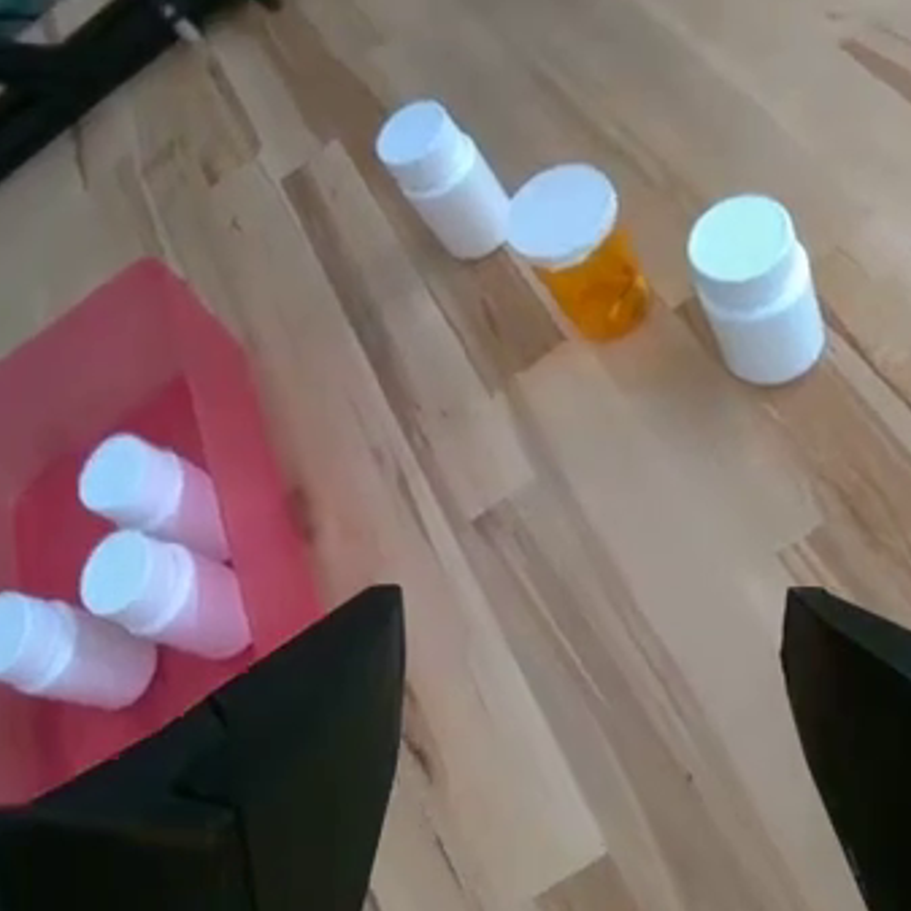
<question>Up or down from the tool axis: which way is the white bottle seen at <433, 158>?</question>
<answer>up</answer>
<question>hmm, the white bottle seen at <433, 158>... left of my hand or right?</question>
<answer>left</answer>
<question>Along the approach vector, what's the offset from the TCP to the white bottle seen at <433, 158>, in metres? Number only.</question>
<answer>0.309</answer>
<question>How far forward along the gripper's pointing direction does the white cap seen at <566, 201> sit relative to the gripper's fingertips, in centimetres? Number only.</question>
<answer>26.0</answer>
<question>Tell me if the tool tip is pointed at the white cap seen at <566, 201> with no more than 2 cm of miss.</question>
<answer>No</answer>
